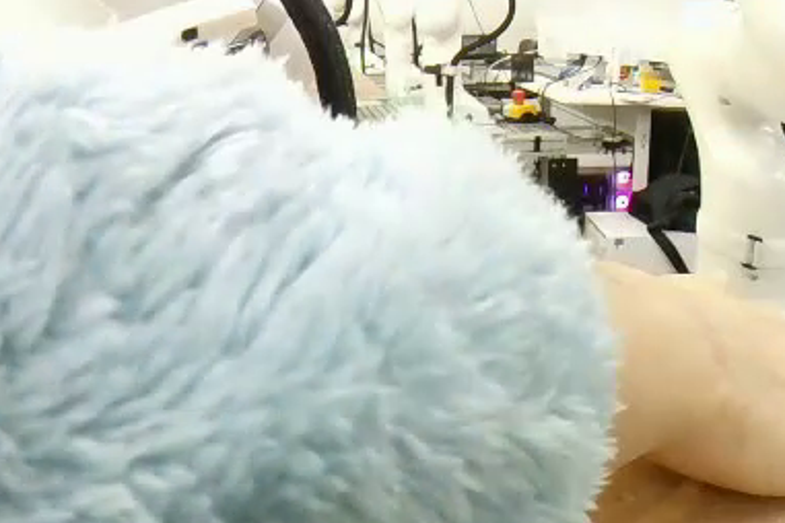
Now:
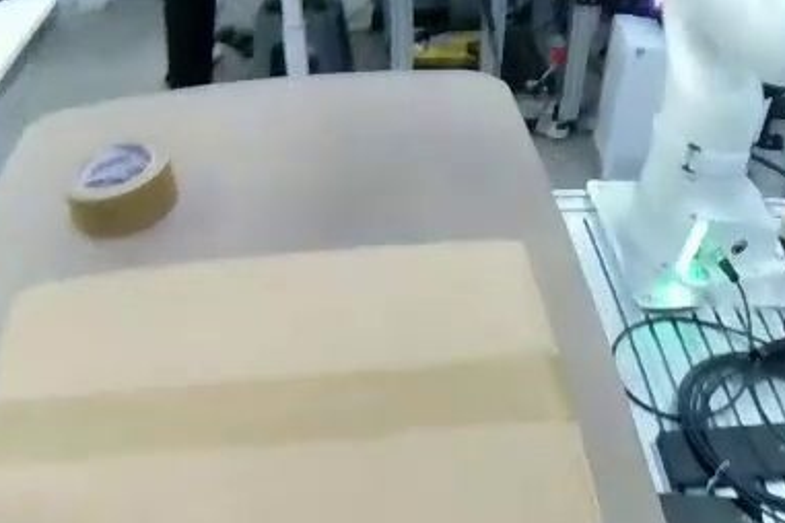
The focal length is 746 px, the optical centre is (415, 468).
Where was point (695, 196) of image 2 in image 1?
[762, 297]
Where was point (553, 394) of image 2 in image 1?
hidden
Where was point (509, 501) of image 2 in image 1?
out of view
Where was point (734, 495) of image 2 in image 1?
out of view
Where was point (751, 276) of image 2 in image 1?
out of view
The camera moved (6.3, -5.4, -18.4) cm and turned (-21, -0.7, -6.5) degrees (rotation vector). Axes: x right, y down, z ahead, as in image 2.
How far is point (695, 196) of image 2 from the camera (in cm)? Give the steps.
In image 1: (762, 297)
Lens distortion: too large to triangulate
Depth ≈ 74.4 cm
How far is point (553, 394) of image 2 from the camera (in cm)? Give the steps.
In image 1: hidden, so can't triangulate
Depth ≈ 42.0 cm
